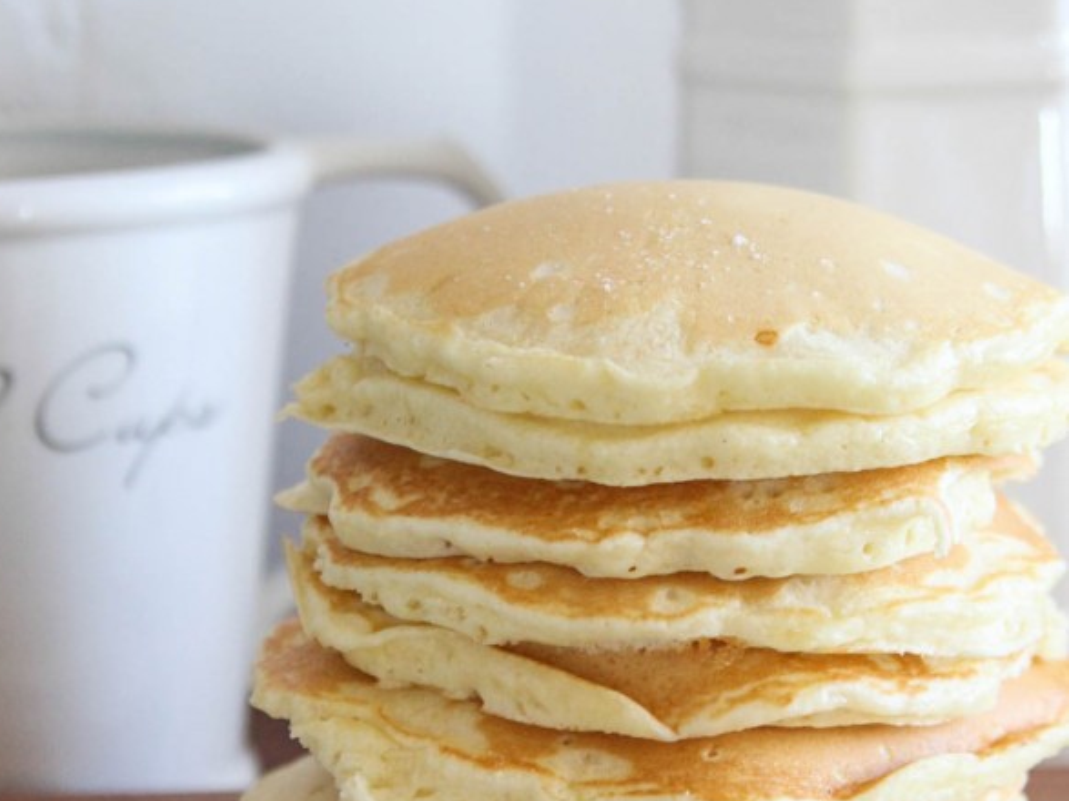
The distance from the camera to the spot at 567,30 exceeds that to the spot at 476,516 by 8.6 in.
The distance from the camera to the cup handle at pixel 399,162 exceeds that to the spot at 638,585 by 6.8 in.
Relative to the camera, the spot at 844,330 sits at a depth of 16.7 in.
distance from the spot at 844,330 to the cup handle at pixel 399,162 is roughly 7.6 in
The distance separating the spot at 638,585 and the spot at 476,516 is roughly 0.9 in.
